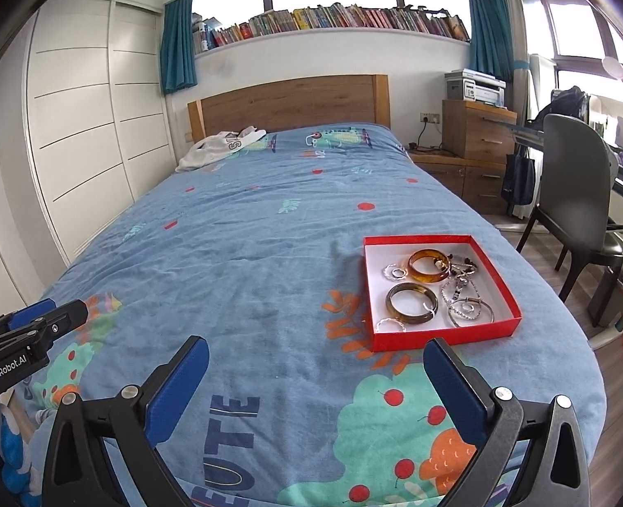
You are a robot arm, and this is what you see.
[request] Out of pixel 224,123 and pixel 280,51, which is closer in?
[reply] Pixel 280,51.
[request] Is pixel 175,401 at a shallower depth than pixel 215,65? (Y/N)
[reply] Y.
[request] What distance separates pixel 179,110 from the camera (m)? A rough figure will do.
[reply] ~1.7 m.
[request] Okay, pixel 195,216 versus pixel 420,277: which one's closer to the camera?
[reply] Pixel 420,277.
